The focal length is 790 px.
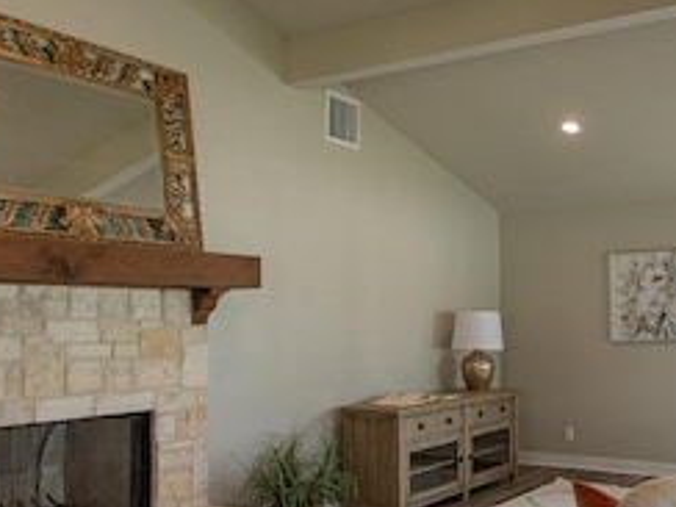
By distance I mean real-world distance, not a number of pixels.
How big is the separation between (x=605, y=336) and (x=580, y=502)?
169 inches

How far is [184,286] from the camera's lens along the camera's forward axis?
170 inches

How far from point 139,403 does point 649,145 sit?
3.64 metres

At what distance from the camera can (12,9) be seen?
4045mm

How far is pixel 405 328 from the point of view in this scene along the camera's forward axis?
608 centimetres

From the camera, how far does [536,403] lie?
6756 millimetres

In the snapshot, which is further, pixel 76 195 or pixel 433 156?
pixel 433 156

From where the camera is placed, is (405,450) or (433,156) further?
(433,156)

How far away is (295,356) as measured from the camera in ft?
17.1

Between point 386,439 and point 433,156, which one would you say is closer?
point 386,439

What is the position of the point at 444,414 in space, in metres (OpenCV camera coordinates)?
(0.76, 1.13, 5.47)

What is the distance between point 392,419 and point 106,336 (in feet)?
5.97

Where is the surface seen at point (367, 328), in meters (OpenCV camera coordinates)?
(0.25, 0.54, 5.73)

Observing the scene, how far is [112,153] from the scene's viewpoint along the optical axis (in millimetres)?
4264

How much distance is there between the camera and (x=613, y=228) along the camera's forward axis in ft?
20.8

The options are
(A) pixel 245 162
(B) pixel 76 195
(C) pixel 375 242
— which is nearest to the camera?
(B) pixel 76 195

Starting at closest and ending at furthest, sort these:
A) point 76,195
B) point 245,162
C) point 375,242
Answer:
point 76,195, point 245,162, point 375,242

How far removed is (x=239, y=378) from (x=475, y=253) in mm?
2731

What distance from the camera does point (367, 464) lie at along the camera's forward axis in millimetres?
5252

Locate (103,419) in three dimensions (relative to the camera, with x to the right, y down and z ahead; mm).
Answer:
(-1100, 843, 4329)

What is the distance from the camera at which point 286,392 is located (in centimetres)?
513

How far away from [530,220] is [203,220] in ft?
10.7

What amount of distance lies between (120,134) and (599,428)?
169 inches
